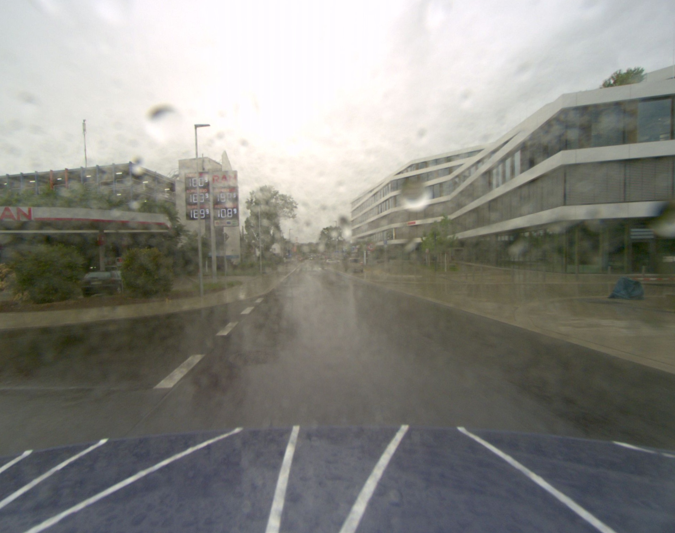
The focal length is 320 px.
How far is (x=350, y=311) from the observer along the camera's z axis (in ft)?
34.7

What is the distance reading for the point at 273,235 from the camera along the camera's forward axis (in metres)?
60.6

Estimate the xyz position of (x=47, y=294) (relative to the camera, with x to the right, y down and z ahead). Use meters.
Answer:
(-12.01, 1.17, 11.79)

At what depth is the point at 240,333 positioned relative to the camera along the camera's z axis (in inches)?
297

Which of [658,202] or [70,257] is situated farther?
[658,202]

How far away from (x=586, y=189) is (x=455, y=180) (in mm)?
44304

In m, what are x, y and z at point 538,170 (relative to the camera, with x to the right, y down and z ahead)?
(17.28, -8.41, 30.71)

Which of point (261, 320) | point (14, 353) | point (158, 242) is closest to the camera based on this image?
point (261, 320)

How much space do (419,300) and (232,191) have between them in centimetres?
1379

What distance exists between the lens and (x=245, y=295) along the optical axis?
624 inches

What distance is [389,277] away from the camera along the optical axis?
28010 mm

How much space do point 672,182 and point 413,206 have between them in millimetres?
55867

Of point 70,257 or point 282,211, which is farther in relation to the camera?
point 282,211

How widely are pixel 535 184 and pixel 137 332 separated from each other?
114 feet

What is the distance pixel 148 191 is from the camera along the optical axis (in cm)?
4193

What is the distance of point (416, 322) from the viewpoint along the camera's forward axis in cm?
865

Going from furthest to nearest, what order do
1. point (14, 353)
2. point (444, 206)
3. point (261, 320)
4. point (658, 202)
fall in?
point (444, 206)
point (658, 202)
point (14, 353)
point (261, 320)

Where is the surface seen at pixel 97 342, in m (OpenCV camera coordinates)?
(-5.68, 1.79, 6.92)

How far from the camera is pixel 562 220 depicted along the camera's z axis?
2715 cm

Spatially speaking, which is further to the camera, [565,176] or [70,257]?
[565,176]

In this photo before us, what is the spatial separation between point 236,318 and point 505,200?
128ft

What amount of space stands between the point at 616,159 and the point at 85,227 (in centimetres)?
4034

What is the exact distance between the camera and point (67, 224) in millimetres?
20382
